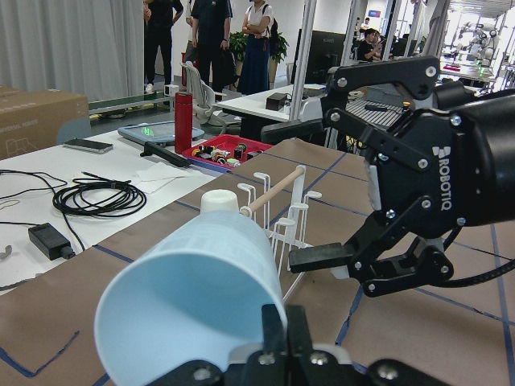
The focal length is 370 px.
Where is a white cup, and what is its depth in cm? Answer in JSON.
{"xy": [219, 199], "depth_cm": 59.5}
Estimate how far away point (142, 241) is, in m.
0.745
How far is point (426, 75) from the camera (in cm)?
21.1
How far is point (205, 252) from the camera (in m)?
0.146
